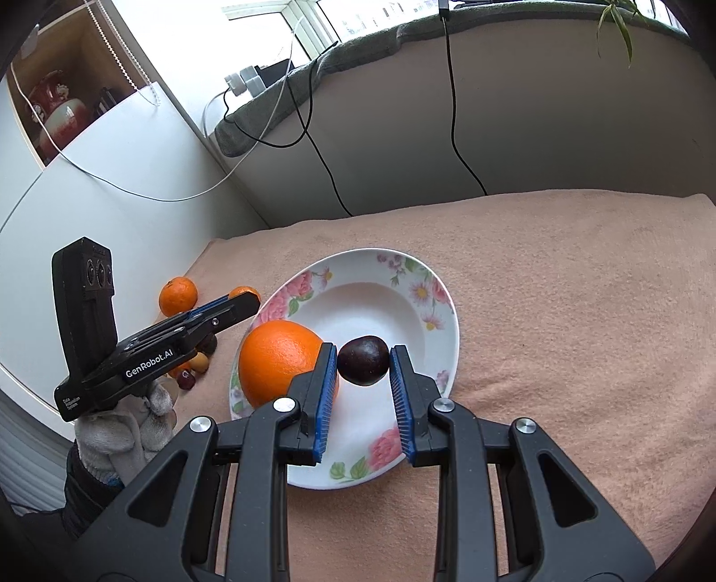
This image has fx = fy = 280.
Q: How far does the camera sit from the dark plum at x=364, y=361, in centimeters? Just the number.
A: 11.2
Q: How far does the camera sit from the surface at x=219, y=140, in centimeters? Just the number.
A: 45.5
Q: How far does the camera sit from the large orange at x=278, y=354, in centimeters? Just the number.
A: 14.7
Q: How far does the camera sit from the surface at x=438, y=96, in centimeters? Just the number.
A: 28.1
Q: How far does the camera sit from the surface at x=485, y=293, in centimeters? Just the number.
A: 18.1
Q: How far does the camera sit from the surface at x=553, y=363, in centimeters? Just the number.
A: 12.7
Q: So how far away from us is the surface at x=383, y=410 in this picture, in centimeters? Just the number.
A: 15.4
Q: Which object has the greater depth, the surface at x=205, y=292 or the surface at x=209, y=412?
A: surface at x=205, y=292
